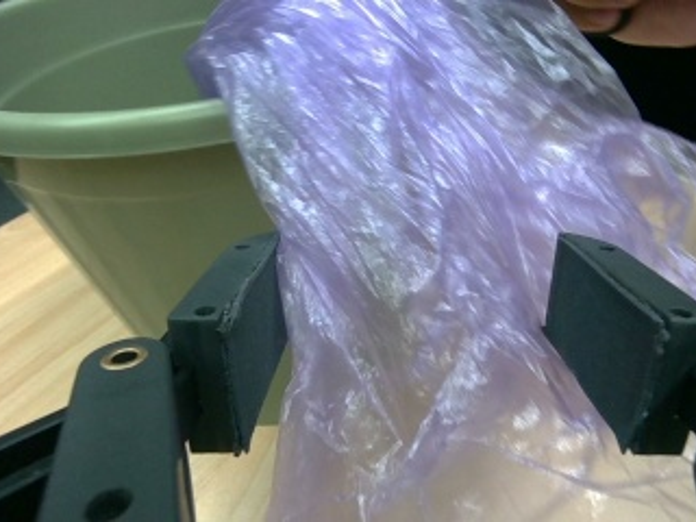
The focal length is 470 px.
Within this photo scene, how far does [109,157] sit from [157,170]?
0.044ft

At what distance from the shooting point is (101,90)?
284 millimetres

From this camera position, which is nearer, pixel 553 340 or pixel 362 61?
pixel 553 340

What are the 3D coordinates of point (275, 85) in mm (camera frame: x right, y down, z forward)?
(-21, -51, 139)

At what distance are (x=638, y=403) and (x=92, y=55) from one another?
31.2cm

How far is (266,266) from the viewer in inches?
3.74

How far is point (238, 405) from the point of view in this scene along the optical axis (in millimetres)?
79

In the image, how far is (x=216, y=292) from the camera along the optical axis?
0.271ft

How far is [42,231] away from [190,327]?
444mm

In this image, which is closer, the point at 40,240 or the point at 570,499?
the point at 570,499

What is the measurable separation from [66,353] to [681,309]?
0.357m

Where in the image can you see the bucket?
(59, 120)

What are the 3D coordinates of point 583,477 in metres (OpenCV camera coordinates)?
(0.121, 0.111, 0.233)

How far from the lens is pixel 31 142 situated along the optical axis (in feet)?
0.448

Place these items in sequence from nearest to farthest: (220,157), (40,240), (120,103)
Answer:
1. (220,157)
2. (120,103)
3. (40,240)

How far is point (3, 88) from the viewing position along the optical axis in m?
0.233

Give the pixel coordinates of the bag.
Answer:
[431,218]

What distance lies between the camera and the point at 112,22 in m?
0.278

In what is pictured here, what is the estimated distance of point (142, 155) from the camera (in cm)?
14.6
